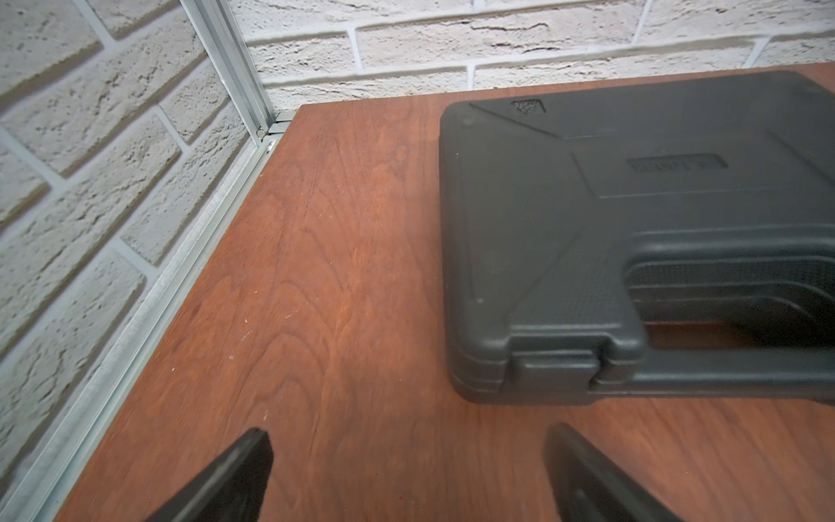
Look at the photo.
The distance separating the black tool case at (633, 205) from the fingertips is 0.137m.
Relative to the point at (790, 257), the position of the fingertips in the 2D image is lower.
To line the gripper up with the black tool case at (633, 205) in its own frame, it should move 0.105m right and 0.050m up.
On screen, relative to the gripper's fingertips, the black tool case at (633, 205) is higher.
